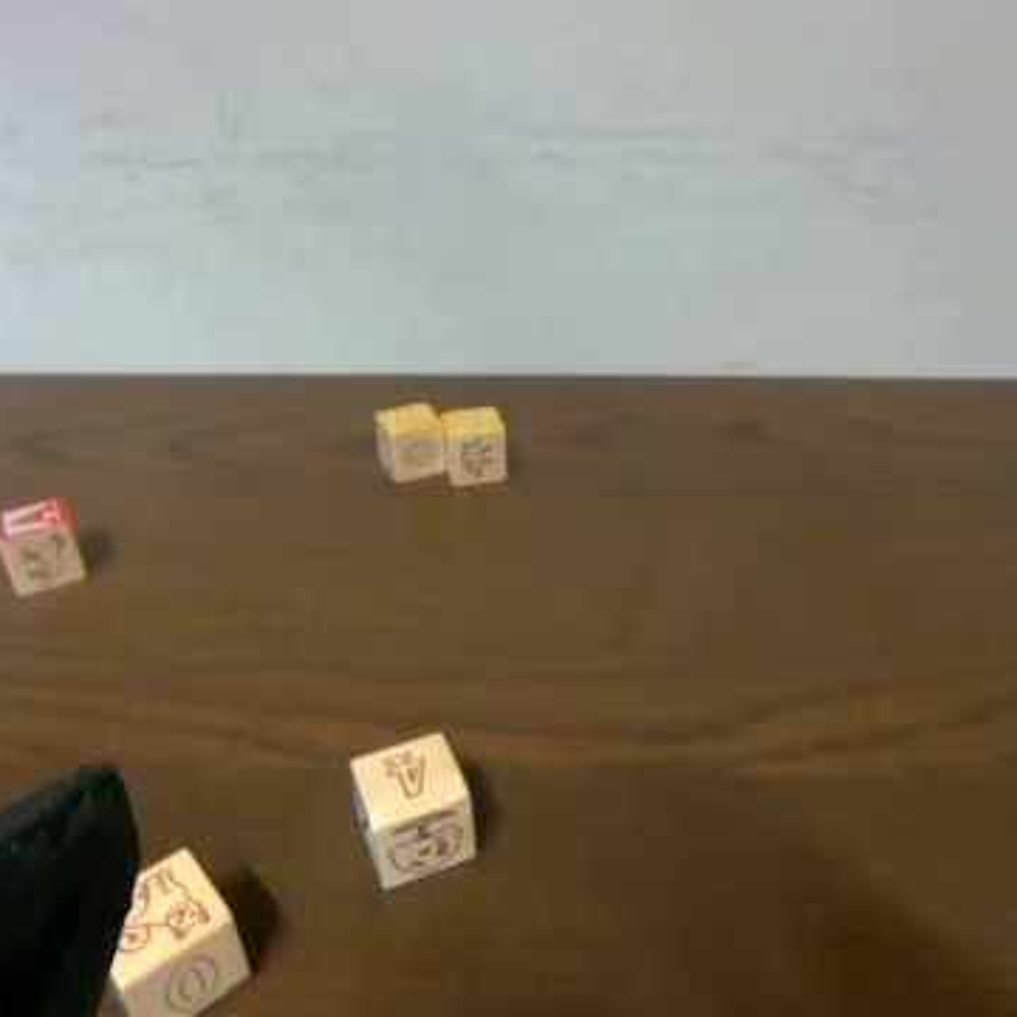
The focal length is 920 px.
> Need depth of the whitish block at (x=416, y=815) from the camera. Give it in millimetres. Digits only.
268
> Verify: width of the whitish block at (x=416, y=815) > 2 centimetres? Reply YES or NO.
YES
